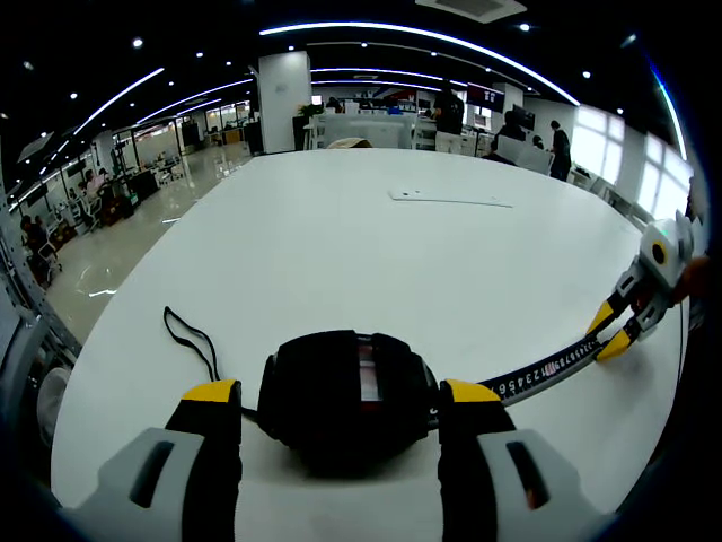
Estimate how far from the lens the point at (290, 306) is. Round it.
approx. 0.2 m
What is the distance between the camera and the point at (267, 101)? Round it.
approx. 3.9 m
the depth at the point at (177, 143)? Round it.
approx. 3.9 m
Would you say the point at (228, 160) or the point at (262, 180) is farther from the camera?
the point at (228, 160)
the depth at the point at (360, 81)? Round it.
approx. 4.6 m
